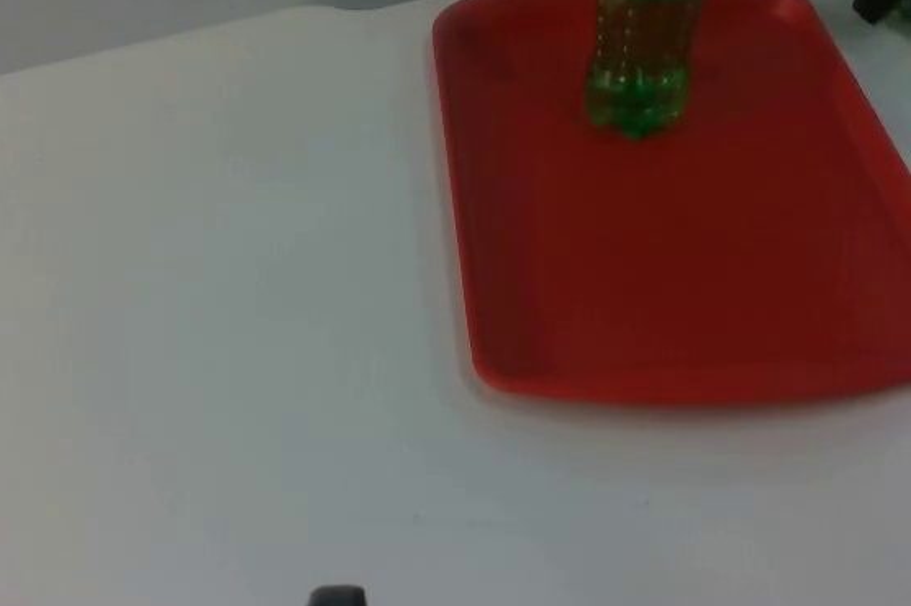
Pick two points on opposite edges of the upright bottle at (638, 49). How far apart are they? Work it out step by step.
True size ≈ 5.4 cm
Opposite edges: (595, 45), (690, 55)
Size in the image = sqrt((690 - 595)^2 + (55 - 45)^2) = 96 px
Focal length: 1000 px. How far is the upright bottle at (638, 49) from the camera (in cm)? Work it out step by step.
Distance from the camera = focal length * true size / size in the image = 1000 * 5.4 / 96 = 56.2 cm
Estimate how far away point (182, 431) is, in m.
0.494
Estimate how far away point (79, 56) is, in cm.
71.5
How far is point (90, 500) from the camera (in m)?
0.471
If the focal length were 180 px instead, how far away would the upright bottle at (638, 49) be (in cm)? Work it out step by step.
Distance from the camera = focal length * true size / size in the image = 180 * 5.4 / 96 = 10.1 cm
